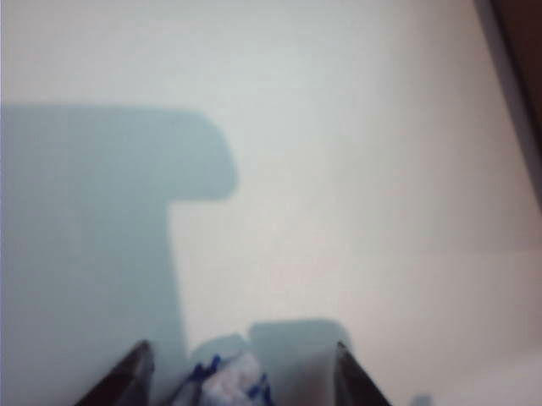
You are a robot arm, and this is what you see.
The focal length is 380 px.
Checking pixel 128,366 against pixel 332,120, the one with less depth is pixel 128,366.
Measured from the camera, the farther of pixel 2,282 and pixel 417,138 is pixel 417,138.
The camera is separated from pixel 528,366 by 0.126 m.
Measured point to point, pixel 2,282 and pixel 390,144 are 0.119 m apart.
